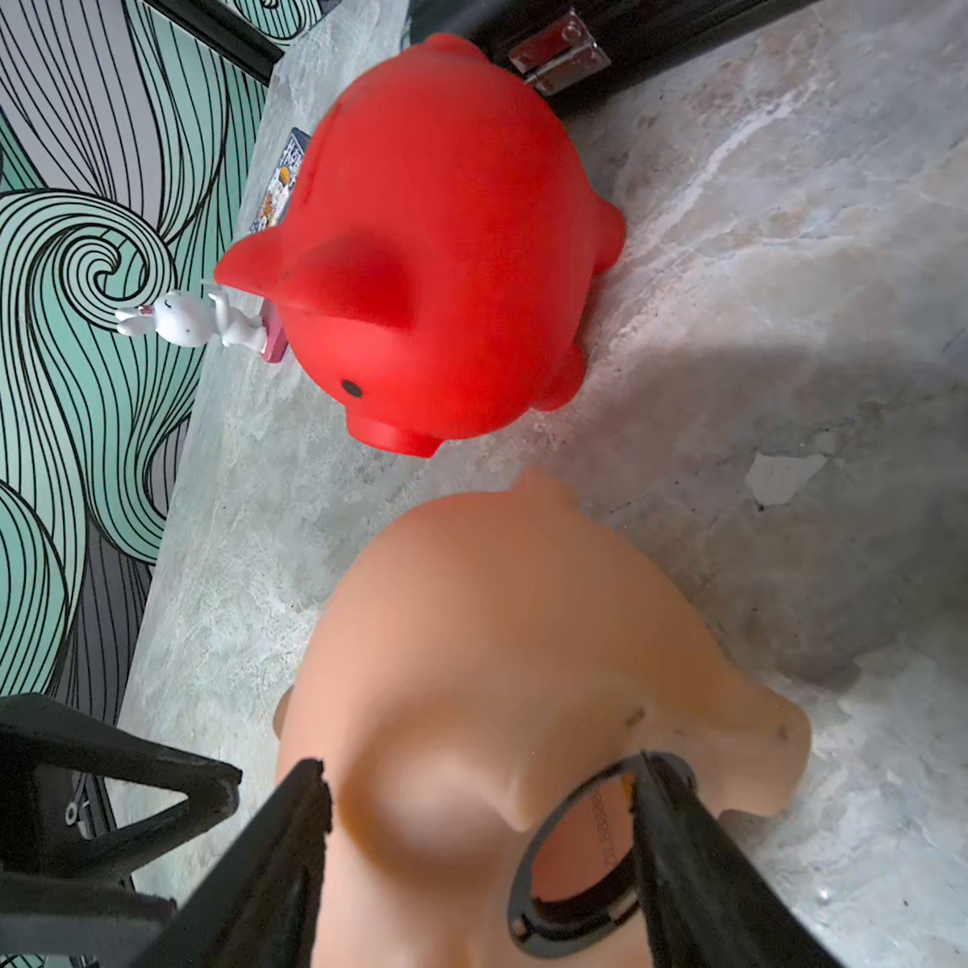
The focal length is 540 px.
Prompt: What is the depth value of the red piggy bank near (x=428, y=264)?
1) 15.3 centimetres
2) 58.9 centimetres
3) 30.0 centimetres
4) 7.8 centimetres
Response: 1

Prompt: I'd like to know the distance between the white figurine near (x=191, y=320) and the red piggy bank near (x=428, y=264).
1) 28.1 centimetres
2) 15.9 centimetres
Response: 1

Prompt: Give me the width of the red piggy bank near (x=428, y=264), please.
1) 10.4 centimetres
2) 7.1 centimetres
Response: 1

